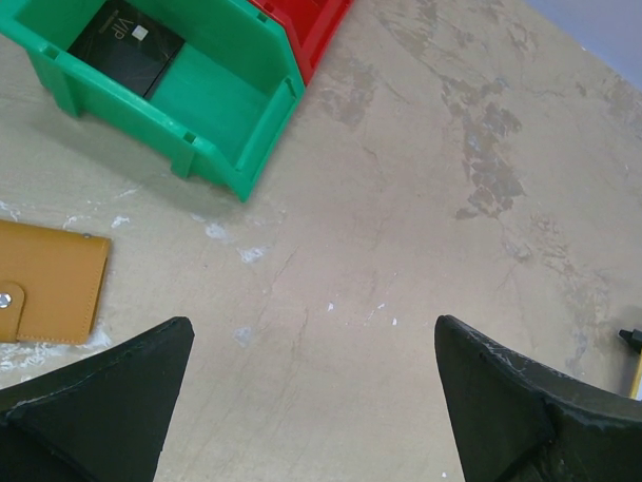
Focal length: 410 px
Operator: Which item is closer to the fingertips of the robot's gripper, the card holder at [46, 269] or the black card?
Robot: the card holder
Operator: Horizontally, relative to the card holder at [46, 269], is the green plastic bin at [217, 113] left or right in the picture?
Robot: right
Operator: which way does the green plastic bin at [217, 113] move in the image to get to the card holder at [46, 269], up or down?
Robot: down
Operator: Is the gripper's fingertip position short of the green plastic bin at [217, 113] after moving 20 inches forward?
Robot: no
